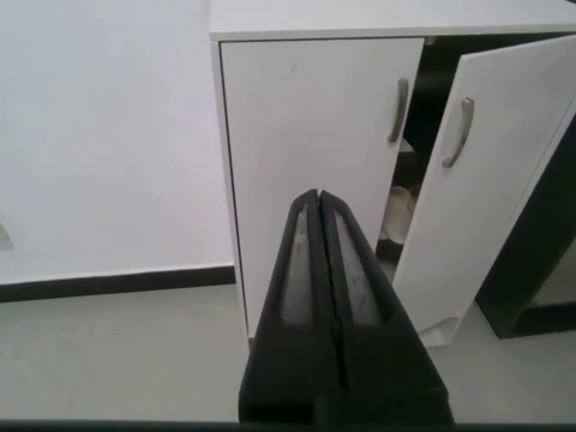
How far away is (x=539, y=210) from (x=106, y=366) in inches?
36.07

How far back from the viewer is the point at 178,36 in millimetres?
595

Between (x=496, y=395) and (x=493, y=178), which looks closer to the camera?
(x=493, y=178)

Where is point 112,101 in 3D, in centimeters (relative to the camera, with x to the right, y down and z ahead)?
(-29.1, -18.9, 64.5)

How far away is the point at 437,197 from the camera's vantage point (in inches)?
21.74

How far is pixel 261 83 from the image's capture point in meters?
0.40

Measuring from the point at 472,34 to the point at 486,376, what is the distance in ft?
2.35

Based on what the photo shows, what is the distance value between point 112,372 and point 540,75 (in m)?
0.90

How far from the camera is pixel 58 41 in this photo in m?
0.58

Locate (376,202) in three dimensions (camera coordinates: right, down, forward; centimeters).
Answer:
(12.1, -1.9, 54.1)

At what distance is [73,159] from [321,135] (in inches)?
19.30

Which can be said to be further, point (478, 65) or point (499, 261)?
point (499, 261)

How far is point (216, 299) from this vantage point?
0.94 m

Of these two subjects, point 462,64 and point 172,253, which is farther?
point 172,253

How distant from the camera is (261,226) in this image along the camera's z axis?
0.53m

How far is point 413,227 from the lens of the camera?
0.58 m

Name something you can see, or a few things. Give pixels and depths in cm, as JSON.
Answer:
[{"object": "slippers", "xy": [396, 215], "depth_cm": 69.2}]

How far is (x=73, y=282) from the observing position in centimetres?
89.2
